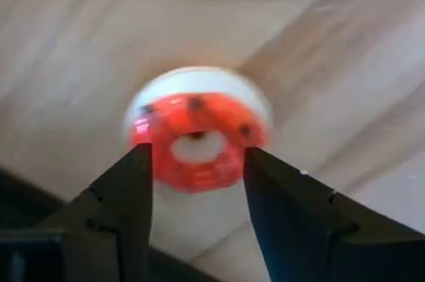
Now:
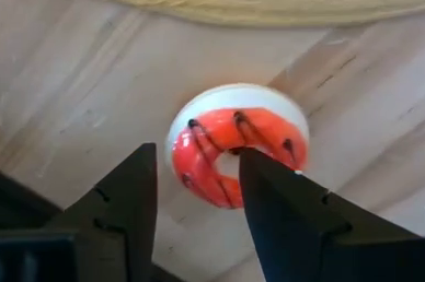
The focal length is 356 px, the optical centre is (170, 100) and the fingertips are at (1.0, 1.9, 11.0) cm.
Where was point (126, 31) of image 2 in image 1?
[96, 0]
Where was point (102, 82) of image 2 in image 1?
[74, 57]
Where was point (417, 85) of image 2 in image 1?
[409, 53]
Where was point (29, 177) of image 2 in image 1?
[6, 160]
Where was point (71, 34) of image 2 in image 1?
[38, 5]
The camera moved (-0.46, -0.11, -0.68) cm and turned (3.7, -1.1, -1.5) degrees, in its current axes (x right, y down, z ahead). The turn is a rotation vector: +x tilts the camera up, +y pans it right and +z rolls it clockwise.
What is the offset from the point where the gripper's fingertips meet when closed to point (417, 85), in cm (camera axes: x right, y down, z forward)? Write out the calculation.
Match in image 1: (409, 53)
Lens distortion: small
With the camera's turn undone = (409, 53) rotated by (-3.7, 1.1, 1.5) degrees = (418, 82)
Parallax in y = 82 - 85 = -3 px, too small to triangulate
Estimated depth ≈ 14.9 cm
Right of the camera ≈ 10.5 cm
Down from the camera ≈ -0.6 cm
From the fingertips = (right, down, depth) - fingertips = (10.5, -0.6, 14.9) - (1.0, 1.9, 11.0) = (9.5, -2.5, 3.9) cm
Between the fingers? no
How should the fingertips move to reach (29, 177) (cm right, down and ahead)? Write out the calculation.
Match in image 1: (6, 160)
Lens distortion: small
With the camera's turn undone = (6, 160) rotated by (-3.7, 1.1, 1.5) degrees = (10, 179)
Parallax in x = 10 - 29 = -19 px
Pixels from centre = 10 - 170 = -160 px
Depth = (focal length · move right - pixels from centre · move ahead) / parallax = (356 · (-0.46) - (-160) · (-0.68)) / (-19) = (-163.76 - 108.8) / (-19) = -272.56 / (-19) = 14.3 cm
Right of the camera = (x - centre x) · depth / focal length = (29 - 170) · 14.3 / 356 = -5.7 cm
Down from the camera = (y - centre y) · depth / focal length = (177 - 100) · 14.3 / 356 = 3.1 cm
From the fingertips = (right, down, depth) - fingertips = (-5.7, 3.1, 14.3) - (1.0, 1.9, 11.0) = (-6.7, 1.2, 3.3) cm
Between the fingers? no
